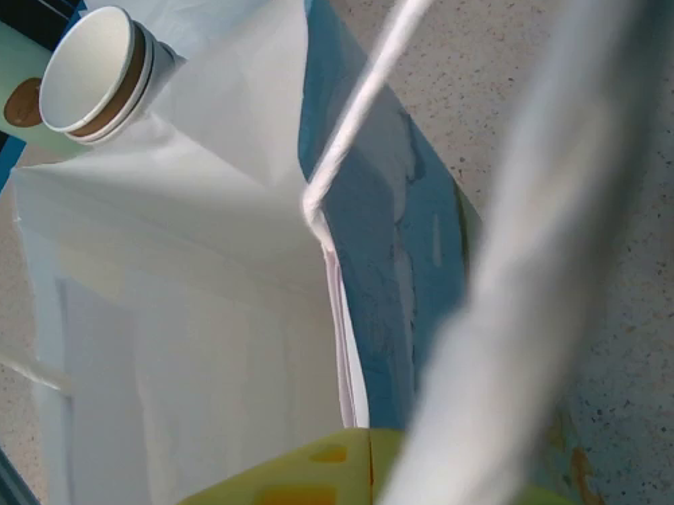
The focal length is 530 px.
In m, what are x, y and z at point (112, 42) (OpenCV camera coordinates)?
(-0.144, -0.135, 0.345)

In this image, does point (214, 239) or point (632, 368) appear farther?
point (632, 368)

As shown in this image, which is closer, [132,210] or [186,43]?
[132,210]

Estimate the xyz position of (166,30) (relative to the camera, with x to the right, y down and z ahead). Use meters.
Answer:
(-0.175, -0.229, 0.550)

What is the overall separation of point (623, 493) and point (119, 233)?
0.946ft

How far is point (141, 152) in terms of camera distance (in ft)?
0.558

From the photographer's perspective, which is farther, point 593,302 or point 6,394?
point 6,394

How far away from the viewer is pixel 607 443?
0.290 metres

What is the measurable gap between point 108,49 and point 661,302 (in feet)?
1.239

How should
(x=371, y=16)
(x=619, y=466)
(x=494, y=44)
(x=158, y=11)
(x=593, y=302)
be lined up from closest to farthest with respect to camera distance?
(x=619, y=466)
(x=593, y=302)
(x=494, y=44)
(x=371, y=16)
(x=158, y=11)

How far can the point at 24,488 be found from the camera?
53.4cm

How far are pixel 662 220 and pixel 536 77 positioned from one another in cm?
13.8

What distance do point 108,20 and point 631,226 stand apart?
0.354 meters

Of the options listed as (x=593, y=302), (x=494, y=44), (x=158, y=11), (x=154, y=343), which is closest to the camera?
(x=154, y=343)

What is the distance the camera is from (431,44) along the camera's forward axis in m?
0.430

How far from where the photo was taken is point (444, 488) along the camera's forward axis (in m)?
0.070

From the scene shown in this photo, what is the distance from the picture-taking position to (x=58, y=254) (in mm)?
173

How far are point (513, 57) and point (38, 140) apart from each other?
1.693 ft

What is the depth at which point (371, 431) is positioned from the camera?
8.6 cm

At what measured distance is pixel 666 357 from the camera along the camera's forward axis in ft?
0.940

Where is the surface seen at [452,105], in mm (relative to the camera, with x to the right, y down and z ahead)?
(90, -114, 403)

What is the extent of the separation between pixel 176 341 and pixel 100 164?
0.223 feet

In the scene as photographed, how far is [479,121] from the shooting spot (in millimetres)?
388
